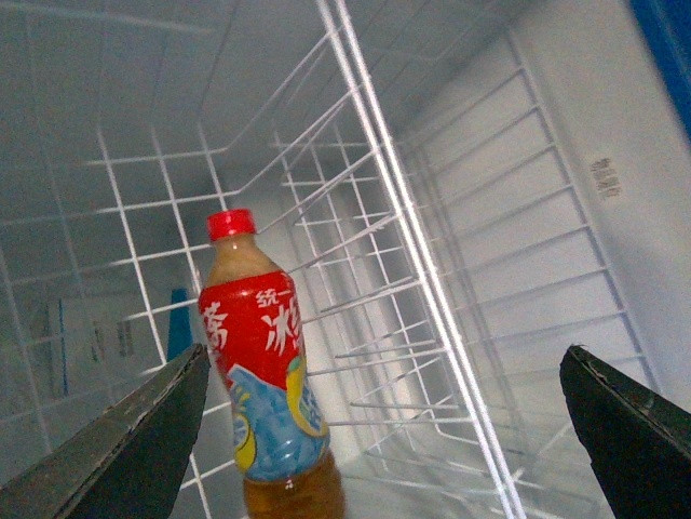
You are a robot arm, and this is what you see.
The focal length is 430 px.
Prompt: If you measured from the camera, how much farther would pixel x=517, y=309 be than pixel x=570, y=171?
a) 3 inches b) 6 inches c) 4 inches d) 10 inches
Response: a

Prompt: How much is the distance from pixel x=673, y=458 to pixel x=561, y=111?
a) 23 inches b) 15 inches c) 53 inches d) 35 inches
Response: b

Prompt: Distance of pixel x=561, y=111 from the lens?
a) 15 inches b) 28 inches c) 51 inches
Response: a

Prompt: which one closer to camera, pixel x=177, y=488 or pixel x=497, y=327?
a) pixel x=177, y=488 b) pixel x=497, y=327
Response: a

